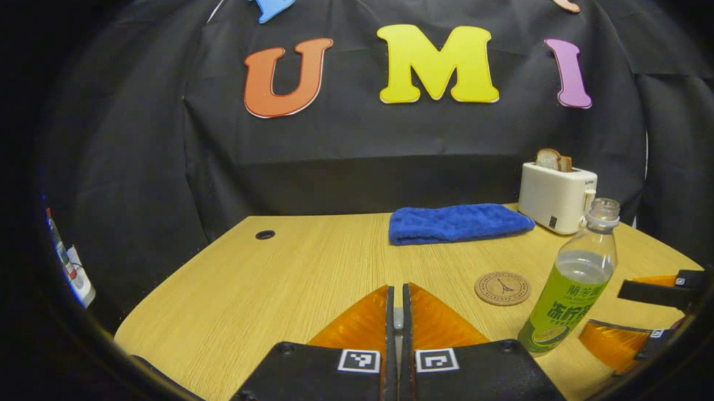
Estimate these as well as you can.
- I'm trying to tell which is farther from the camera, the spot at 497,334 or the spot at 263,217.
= spot at 263,217
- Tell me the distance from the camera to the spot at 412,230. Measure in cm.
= 45.1
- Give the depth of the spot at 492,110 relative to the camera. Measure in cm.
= 52.1
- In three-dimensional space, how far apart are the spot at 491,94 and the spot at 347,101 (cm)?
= 40.6
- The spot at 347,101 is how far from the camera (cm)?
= 58.8
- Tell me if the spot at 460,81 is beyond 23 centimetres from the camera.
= yep
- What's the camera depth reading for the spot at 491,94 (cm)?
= 50.6
